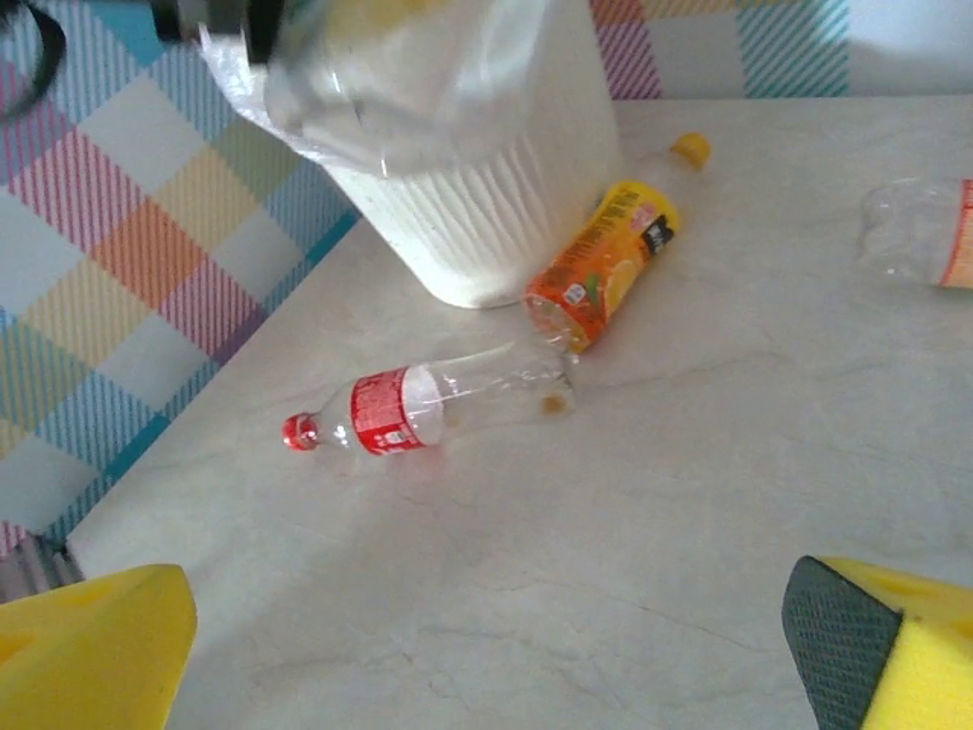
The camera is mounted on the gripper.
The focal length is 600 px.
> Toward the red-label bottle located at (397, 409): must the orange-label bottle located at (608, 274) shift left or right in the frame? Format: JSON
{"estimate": "left"}
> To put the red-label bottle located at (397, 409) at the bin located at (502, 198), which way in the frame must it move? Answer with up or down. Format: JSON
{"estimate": "up"}
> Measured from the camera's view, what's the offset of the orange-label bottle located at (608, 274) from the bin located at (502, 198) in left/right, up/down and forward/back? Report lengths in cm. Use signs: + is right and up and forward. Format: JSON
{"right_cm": 7.5, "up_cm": -5.6, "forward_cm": -0.9}
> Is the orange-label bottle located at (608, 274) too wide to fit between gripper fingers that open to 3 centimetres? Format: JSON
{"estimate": true}
